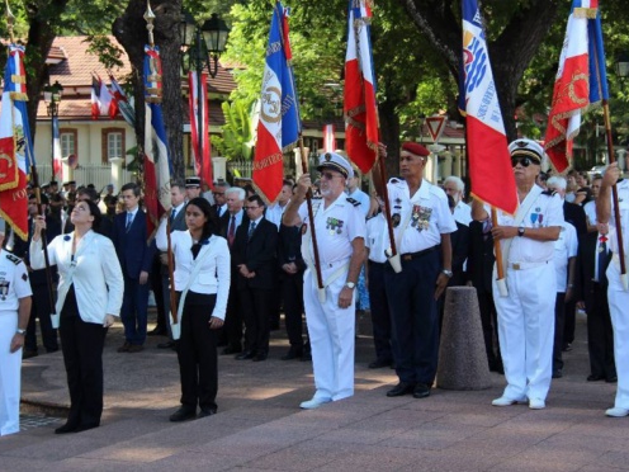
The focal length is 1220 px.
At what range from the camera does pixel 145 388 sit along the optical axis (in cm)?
1241

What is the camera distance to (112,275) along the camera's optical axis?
10.4 meters

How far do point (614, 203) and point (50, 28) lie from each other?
21503mm

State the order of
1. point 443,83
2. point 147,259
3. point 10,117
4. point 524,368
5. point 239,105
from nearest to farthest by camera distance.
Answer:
point 524,368, point 10,117, point 147,259, point 443,83, point 239,105

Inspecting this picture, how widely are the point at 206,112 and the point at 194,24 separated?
146 cm

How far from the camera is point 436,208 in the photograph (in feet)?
33.1

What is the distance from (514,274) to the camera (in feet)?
30.3

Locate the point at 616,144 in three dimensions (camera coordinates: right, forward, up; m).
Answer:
(17.62, 70.93, 5.36)

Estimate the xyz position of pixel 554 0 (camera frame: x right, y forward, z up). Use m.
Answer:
(4.44, 22.50, 4.35)

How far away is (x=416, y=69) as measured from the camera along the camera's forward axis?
101 feet

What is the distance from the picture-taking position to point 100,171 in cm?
5182

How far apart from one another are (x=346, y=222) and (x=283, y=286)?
4.58 metres

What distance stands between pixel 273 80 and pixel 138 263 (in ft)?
16.1

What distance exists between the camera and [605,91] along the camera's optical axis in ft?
31.5

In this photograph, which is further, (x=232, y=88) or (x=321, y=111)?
(x=232, y=88)

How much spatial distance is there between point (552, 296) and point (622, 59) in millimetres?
21552

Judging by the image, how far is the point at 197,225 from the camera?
1039cm

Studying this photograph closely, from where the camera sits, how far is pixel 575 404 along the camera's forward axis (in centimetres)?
948

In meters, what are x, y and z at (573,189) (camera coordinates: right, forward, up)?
(4.03, 18.91, 0.72)

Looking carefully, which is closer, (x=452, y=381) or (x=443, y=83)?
(x=452, y=381)

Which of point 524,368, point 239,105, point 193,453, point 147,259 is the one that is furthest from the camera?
point 239,105

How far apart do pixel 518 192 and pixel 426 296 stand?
3.99ft
